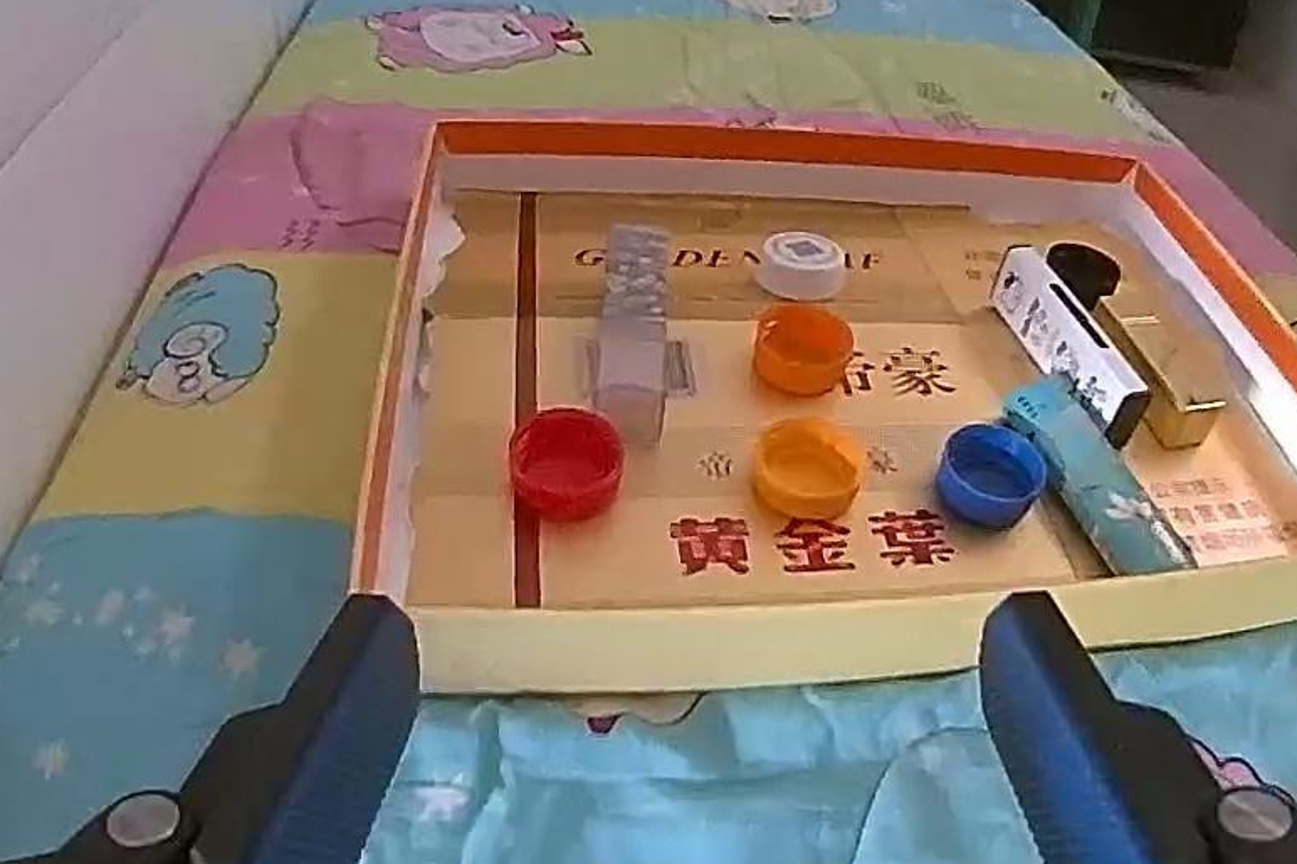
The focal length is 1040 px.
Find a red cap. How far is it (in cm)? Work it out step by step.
Location: (567, 464)
Opposite edges: (508, 467), (624, 467)
Size in pixels = 624 - 508 = 116 px
Real size: about 3.1 cm
Depth = focal length * real size / size in pixels = 1040 * 3.1 / 116 = 27.8 cm
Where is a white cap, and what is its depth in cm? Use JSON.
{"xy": [803, 259], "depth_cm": 35.6}
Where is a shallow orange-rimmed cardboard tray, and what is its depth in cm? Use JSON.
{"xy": [886, 646], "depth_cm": 22.3}
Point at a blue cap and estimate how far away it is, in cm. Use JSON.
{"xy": [990, 473], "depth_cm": 29.2}
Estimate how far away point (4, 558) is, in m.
0.234
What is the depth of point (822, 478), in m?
0.284
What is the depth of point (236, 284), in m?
0.335
